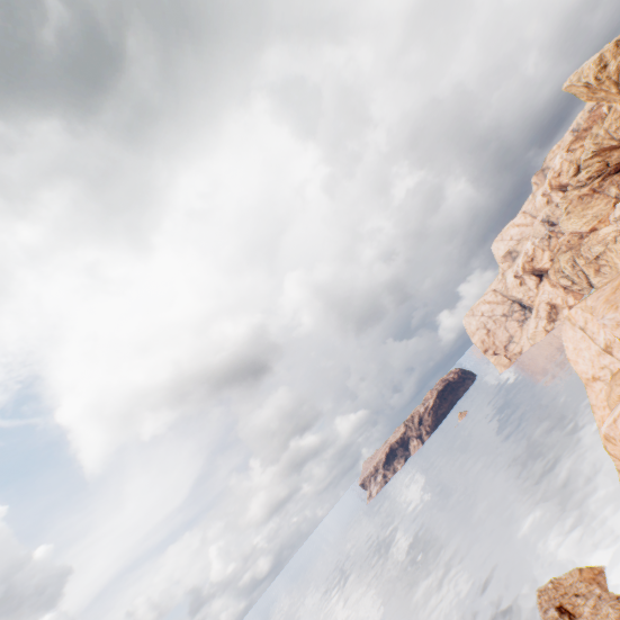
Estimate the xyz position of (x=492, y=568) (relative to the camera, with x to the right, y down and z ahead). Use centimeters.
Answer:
(2785, 3980, 5435)

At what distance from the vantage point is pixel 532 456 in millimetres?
71338

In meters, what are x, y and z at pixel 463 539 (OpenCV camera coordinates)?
(30.17, 45.58, 70.25)

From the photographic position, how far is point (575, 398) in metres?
74.2

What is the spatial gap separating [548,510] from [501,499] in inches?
680

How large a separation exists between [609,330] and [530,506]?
44.5m

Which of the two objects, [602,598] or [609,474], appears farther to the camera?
[609,474]

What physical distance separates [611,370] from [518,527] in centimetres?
3817

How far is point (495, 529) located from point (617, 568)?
2918 centimetres

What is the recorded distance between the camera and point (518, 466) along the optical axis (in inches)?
2898

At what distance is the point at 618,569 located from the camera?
117 ft

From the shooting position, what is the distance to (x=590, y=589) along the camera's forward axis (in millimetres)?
35935

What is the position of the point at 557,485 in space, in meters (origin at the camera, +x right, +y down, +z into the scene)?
(38.77, 27.71, 56.19)

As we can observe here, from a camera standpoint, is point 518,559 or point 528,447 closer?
point 518,559

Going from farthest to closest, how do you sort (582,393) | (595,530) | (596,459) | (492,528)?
(582,393) > (492,528) > (596,459) > (595,530)

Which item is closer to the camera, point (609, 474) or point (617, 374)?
point (617, 374)

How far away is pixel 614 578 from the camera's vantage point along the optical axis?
35285mm

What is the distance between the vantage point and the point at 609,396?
1305 inches

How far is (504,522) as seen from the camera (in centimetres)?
6142

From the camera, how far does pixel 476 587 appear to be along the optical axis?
54.1m

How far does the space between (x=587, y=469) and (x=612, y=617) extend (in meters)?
24.7

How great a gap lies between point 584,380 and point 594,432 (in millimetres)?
30765

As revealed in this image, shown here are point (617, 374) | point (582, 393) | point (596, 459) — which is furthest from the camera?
point (582, 393)
